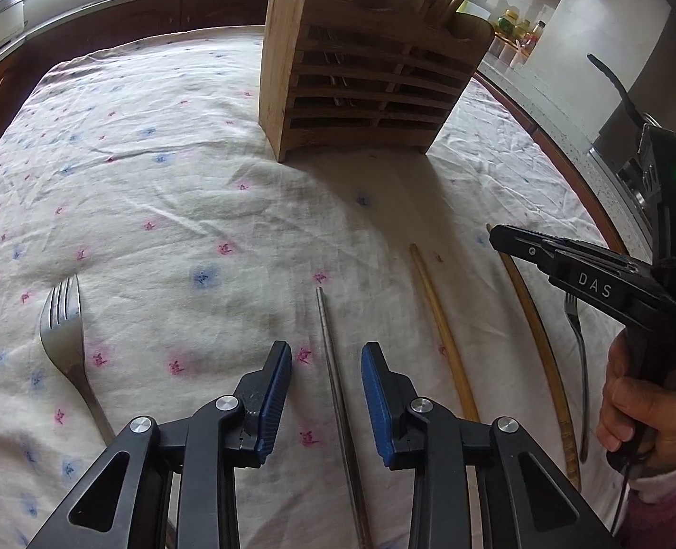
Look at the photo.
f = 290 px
From where this photo was taken, how far away is the surface at (468, 338) (cm)?
The depth is 15.5 centimetres.
what's the real distance the surface at (539, 239) to the surface at (413, 319)
Give it in cm.
Around 10.4 centimetres, point to point.
the depth at the surface at (295, 328) (cm)?
Approximately 13.2 centimetres.
Need depth of the surface at (158, 403) from the camera. Give it in cm.
9.7 centimetres, roughly.
Distance between the surface at (80, 292) and the surface at (295, 328) please
Give it in cm.
~11.4 centimetres
Can you tell how far the surface at (539, 239) is from the camera (cm)?
15.9 centimetres, roughly.
